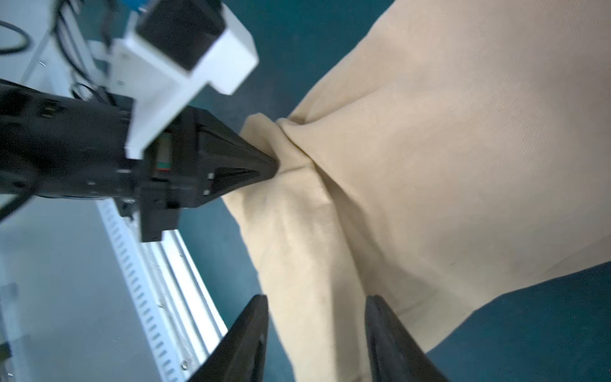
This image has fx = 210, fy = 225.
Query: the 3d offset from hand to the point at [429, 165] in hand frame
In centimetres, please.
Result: 9.1 cm to the right, 3.1 cm up and 8.8 cm forward, gripper frame.
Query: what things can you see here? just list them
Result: beige cloth, black robot gripper with a white part, dark gripper fingers, dark teal surface, metal rail, cables
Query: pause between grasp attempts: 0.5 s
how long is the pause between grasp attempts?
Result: the pause between grasp attempts is 0.5 s.
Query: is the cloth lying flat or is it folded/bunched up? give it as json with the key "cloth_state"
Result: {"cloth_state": "folded/bunched up"}
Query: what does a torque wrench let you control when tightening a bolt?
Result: how much torque you apply
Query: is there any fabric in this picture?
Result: yes, there is
